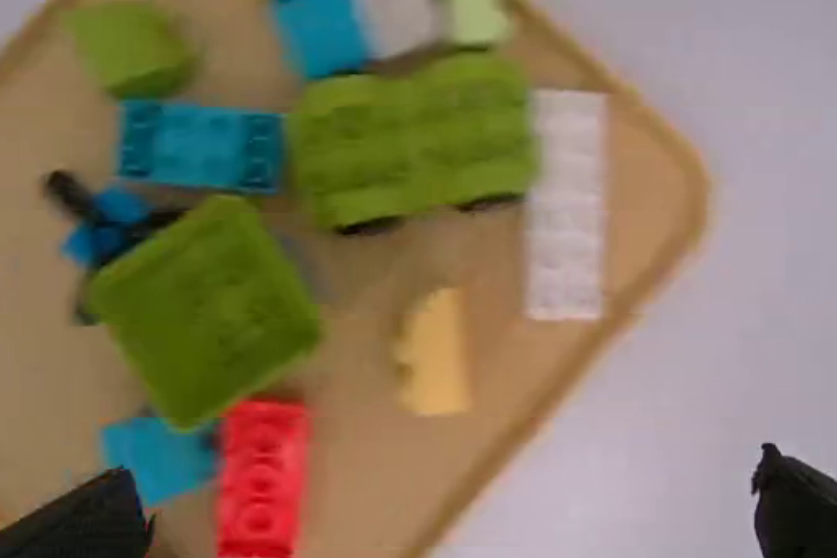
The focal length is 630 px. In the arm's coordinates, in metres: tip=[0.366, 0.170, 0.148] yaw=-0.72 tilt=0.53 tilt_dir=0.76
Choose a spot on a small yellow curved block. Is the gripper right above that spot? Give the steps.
Small yellow curved block: pixel (436, 355)
Spot straight below the gripper: (428, 384)
Error right in the picture ≈ 0.002 m
Error up in the picture ≈ 0.011 m
Picture right, in the arm's axes = (cos(yaw), sin(yaw)) = (cos(-0.72), sin(-0.72)) = (0.752, -0.659)
Picture up, in the arm's axes = (-sin(yaw), cos(yaw)) = (0.659, 0.752)
Move = error right · picture right + error up · picture up = 0.002 · (0.752, -0.659) + 0.011 · (0.659, 0.752) = (0.009, 0.007) m
Goal = tip + move = (0.366, 0.170) + (0.009, 0.007) = (0.375, 0.177) m
Length of the move = √(0.009² + 0.007²) = 0.011 m
Lined up (within 0.02 m)? 0.011 < 0.02, so yes
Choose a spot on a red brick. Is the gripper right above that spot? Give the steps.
Red brick: pixel (261, 477)
Spot straight below the gripper: (428, 384)
Error right in the picture ≈ -0.068 m
Error up in the picture ≈ -0.039 m
Picture right, in the arm's axes = (cos(yaw), sin(yaw)) = (cos(-0.72), sin(-0.72)) = (0.752, -0.659)
Picture up, in the arm's axes = (-sin(yaw), cos(yaw)) = (0.659, 0.752)
Move = error right · picture right + error up · picture up = -0.068 · (0.752, -0.659) + (-0.039) · (0.659, 0.752) = (-0.077, 0.015) m
Goal = tip + move = (0.366, 0.170) + (-0.077, 0.015) = (0.289, 0.185) m
Length of the move = √((-0.077)² + 0.015²) = 0.078 m
Lined up (within 0.02 m)? 0.078 ≥ 0.02, so no
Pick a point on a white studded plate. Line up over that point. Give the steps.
White studded plate: pixel (565, 207)
Spot straight below the gripper: (428, 384)
Error right in the picture ≈ 0.058 m
Error up in the picture ≈ 0.071 m
Picture right, in the arm's axes = (cos(yaw), sin(yaw)) = (cos(-0.72), sin(-0.72)) = (0.752, -0.659)
Picture up, in the arm's axes = (-sin(yaw), cos(yaw)) = (0.659, 0.752)
Move = error right · picture right + error up · picture up = 0.058 · (0.752, -0.659) + 0.071 · (0.659, 0.752) = (0.090, 0.015) m
Goal = tip + move = (0.366, 0.170) + (0.090, 0.015) = (0.456, 0.185) m
Length of the move = √(0.090² + 0.015²) = 0.091 m
Lined up before moving (within 0.02 m)? 0.091 ≥ 0.02, so no
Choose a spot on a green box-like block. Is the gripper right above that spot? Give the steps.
Green box-like block: pixel (208, 311)
Spot straight below the gripper: (428, 384)
Error right in the picture ≈ -0.084 m
Error up in the picture ≈ 0.027 m
Picture right, in the arm's axes = (cos(yaw), sin(yaw)) = (cos(-0.72), sin(-0.72)) = (0.752, -0.659)
Picture up, in the arm's axes = (-sin(yaw), cos(yaw)) = (0.659, 0.752)
Move = error right · picture right + error up · picture up = -0.084 · (0.752, -0.659) + 0.027 · (0.659, 0.752) = (-0.045, 0.076) m
Goal = tip + move = (0.366, 0.170) + (-0.045, 0.076) = (0.321, 0.246) m
Length of the move = √((-0.045)² + 0.076²) = 0.088 m
Lined up (within 0.02 m)? 0.088 ≥ 0.02, so no
